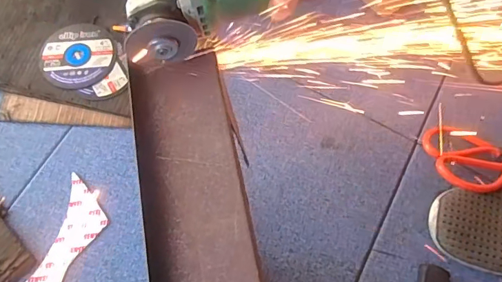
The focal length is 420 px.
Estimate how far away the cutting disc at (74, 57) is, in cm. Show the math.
Endpoints: (40, 57), (117, 57)
Physical size ~ 10.6 cm
Size in pixels = 117 - 40 = 77 px
Distance from the camera = focal length * physical size / size in pixels = 420 * 10.6 / 77 = 57.8 cm
